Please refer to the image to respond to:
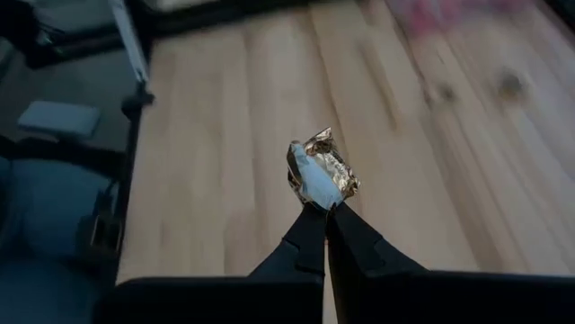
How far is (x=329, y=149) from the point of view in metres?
0.11

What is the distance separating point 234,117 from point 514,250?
41.7 cm

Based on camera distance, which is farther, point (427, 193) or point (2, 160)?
point (2, 160)

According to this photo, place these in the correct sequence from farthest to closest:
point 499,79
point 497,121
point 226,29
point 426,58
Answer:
point 226,29, point 426,58, point 499,79, point 497,121

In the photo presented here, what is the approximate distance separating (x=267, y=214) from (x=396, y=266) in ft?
1.12

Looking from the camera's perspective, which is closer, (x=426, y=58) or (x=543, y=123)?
(x=543, y=123)

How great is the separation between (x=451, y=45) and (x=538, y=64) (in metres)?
0.12

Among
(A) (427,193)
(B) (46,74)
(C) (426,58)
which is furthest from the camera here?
(B) (46,74)

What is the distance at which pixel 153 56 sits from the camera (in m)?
0.59

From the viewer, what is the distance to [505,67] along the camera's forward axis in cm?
44.2

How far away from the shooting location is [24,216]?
0.67 m

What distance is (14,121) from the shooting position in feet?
2.77

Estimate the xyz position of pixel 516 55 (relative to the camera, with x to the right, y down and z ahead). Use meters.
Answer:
(0.352, -0.168, 0.449)

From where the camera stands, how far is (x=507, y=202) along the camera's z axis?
0.35m

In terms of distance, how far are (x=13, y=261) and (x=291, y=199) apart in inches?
26.72

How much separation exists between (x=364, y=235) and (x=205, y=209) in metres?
0.37

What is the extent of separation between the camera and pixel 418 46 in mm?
489

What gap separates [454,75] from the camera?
450mm

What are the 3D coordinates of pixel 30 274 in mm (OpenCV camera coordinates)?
(-568, 244, 634)

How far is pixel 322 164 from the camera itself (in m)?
0.11

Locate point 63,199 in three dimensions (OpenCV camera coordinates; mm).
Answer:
(-544, 85, 693)

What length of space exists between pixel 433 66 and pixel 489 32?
0.12 meters

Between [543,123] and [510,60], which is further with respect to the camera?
[510,60]
